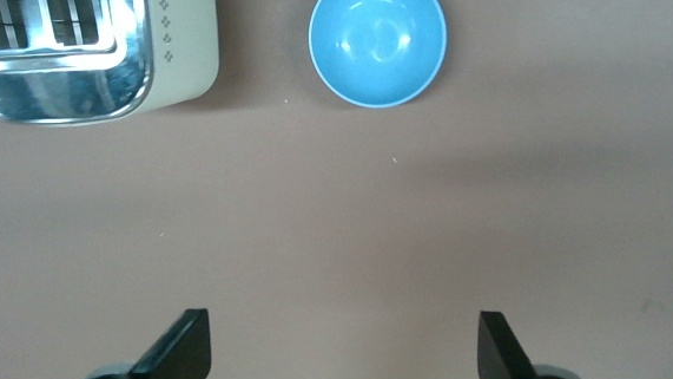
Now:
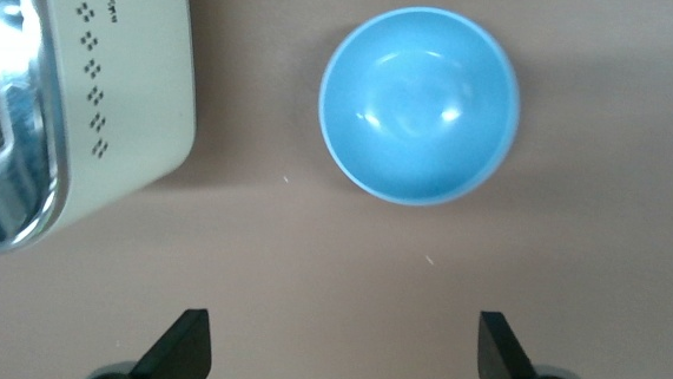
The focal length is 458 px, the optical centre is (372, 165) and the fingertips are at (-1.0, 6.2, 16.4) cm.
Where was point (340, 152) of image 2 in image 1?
[325, 72]
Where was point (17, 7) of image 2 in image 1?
out of view
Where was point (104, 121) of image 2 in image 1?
[170, 39]
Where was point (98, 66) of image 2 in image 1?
[166, 3]
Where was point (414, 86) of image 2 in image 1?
[375, 25]
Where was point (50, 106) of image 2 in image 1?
[144, 24]
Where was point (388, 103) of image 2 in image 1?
[357, 36]
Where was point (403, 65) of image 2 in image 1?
[368, 10]
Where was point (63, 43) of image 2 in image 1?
out of view
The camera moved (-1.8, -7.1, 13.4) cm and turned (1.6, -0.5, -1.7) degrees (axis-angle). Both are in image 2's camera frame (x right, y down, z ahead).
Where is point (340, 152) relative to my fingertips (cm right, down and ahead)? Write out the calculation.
In image 1: (325, 72)
Lens distortion: small
Without the rotation = (325, 72) rotated by (-1.6, 0.5, 1.7) degrees = (332, 84)
Shift in y = 84 - 152 = -68 px
Pixels from centre = 84 - 165 = -81 px
Depth = (focal length · move down - pixels from centre · move ahead) / shift = (458 · (-7.1) - (-81) · 13.4) / (-68) = (-3251.8 - (-1085.4)) / (-68) = -2166.4 / (-68) = 31.9 cm
Right of the camera = (x - centre x) · depth / focal length = (340 - 372) · 31.9 / 458 = -2.2 cm
Down from the camera = (y - centre y) · depth / focal length = (152 - 165) · 31.9 / 458 = -0.9 cm
Offset = (right, down, depth) - fingertips = (-2.2, -0.9, 31.9) - (-1.0, 6.2, 16.4) = (-1.2, -7.1, 15.5) cm
Would closing now pinch that exact spot? no
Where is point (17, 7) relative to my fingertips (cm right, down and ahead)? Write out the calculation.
In image 1: out of view, so can't triangulate
Depth by eye ≈ 18.3 cm
Right of the camera ≈ -14.4 cm
Down from the camera ≈ -6.4 cm
Offset = (right, down, depth) - fingertips = (-14.4, -6.4, 18.3) - (-1.0, 6.2, 16.4) = (-13.4, -12.6, 1.9) cm
Would closing now pinch that exact spot? no
